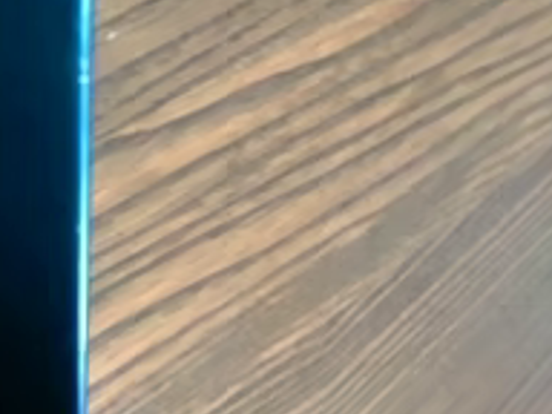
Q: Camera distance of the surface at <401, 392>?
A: Approx. 0.266 m.
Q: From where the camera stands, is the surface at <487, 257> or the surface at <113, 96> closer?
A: The surface at <113, 96>.
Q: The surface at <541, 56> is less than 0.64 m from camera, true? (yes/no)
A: Yes.
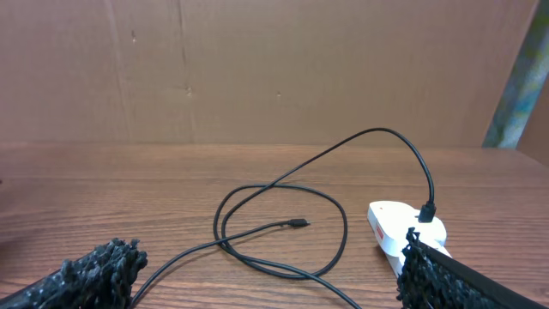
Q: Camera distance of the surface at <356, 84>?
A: Approx. 0.579 m.
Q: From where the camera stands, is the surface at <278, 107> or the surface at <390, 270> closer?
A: The surface at <390, 270>.
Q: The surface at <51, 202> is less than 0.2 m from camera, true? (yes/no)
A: No.
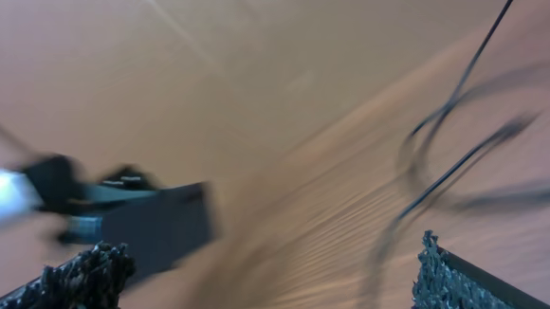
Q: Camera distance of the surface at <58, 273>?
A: Approx. 0.071 m.
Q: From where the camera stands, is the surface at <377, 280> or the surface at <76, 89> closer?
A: The surface at <377, 280>.
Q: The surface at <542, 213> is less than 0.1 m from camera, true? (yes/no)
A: No.
